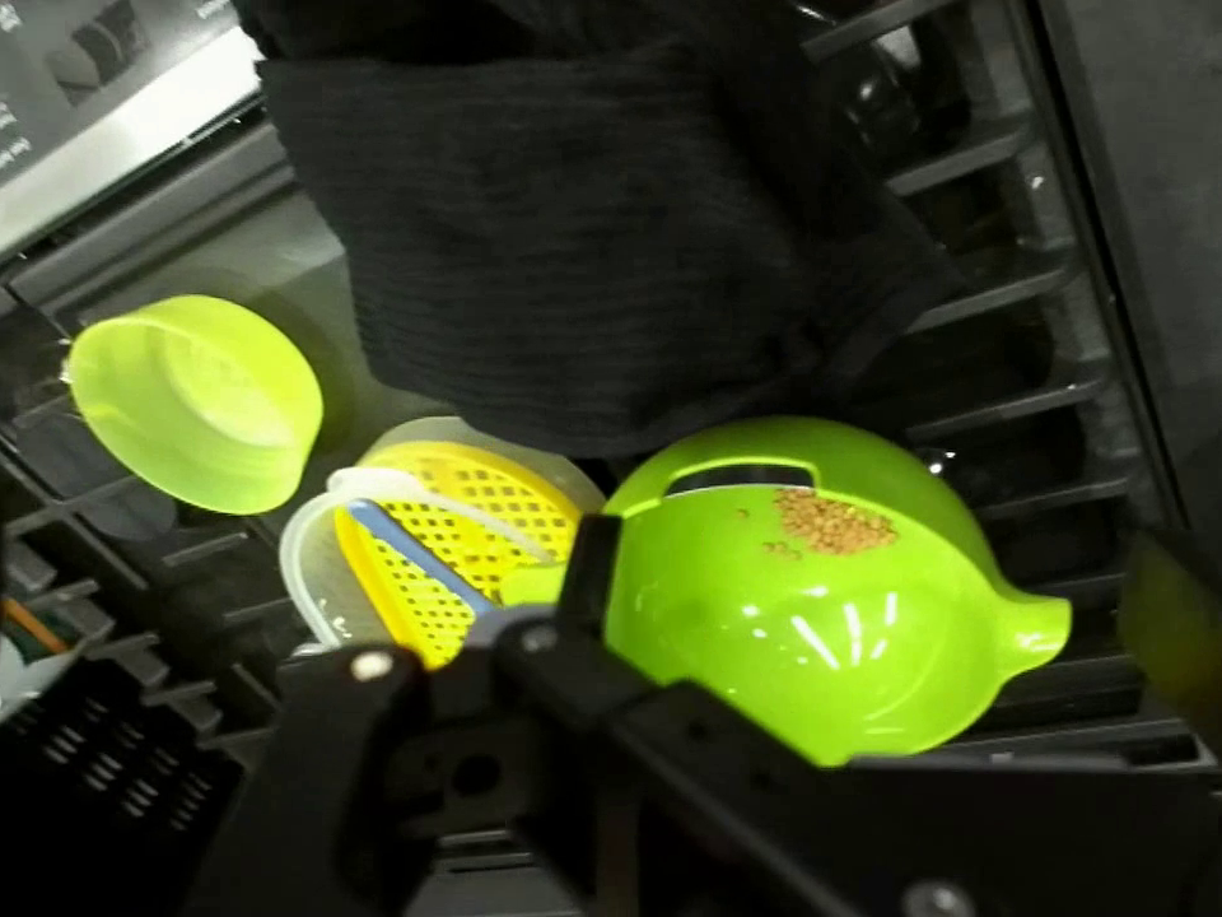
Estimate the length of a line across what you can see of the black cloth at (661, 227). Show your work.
Actual size ~ 21.1 cm
Opposite edges: (332, 227), (919, 227)
Size in the image = 919 - 332 = 587 px
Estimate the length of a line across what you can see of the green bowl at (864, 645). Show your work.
Actual size ~ 17.6 cm
Opposite edges: (623, 486), (1005, 680)
Size in the image = sqrt((1005 - 623)**2 + (680 - 486)**2) = 428 px
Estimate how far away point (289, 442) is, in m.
0.512
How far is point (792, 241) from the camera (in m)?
0.265
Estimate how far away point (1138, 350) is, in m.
0.492
